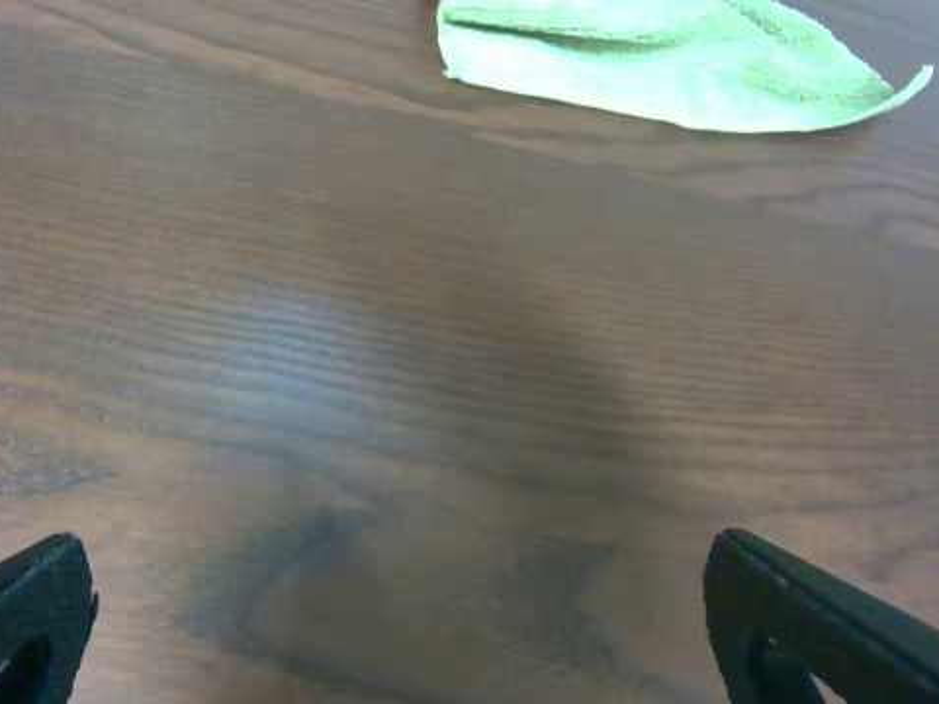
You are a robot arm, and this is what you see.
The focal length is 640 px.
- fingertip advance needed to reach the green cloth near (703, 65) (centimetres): 30.2
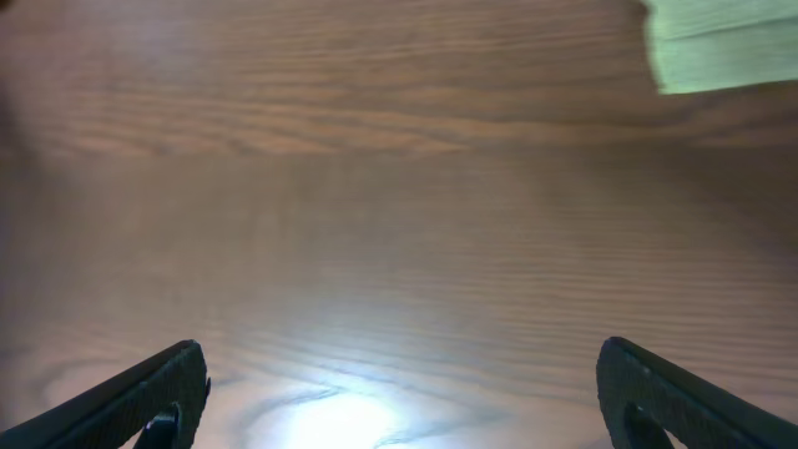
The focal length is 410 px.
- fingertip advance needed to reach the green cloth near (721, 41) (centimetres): 21.1
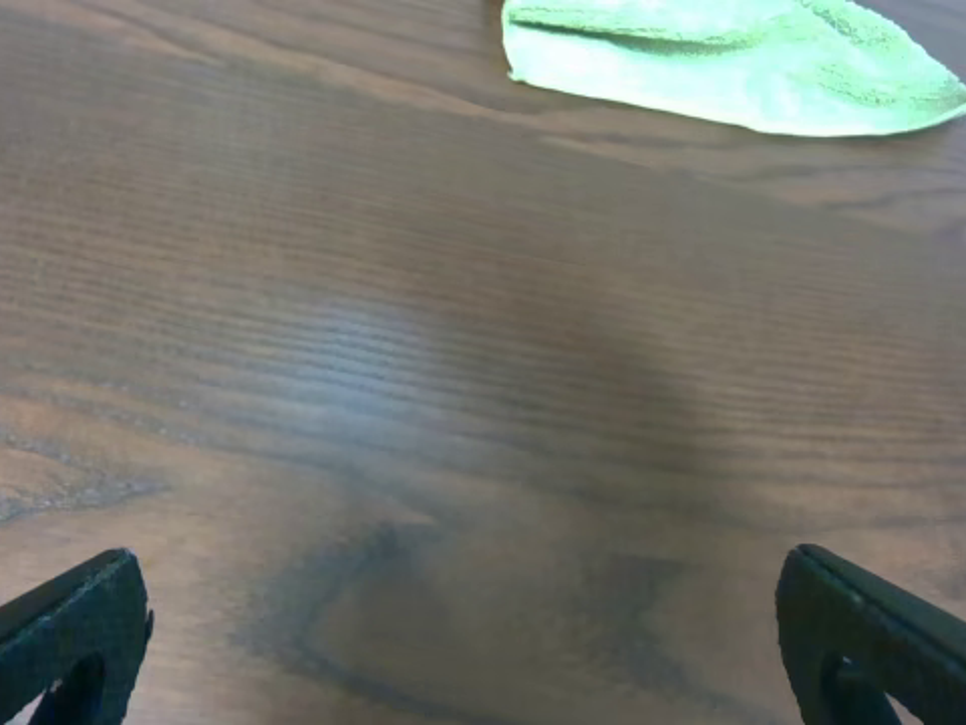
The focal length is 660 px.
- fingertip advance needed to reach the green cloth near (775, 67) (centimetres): 30.2
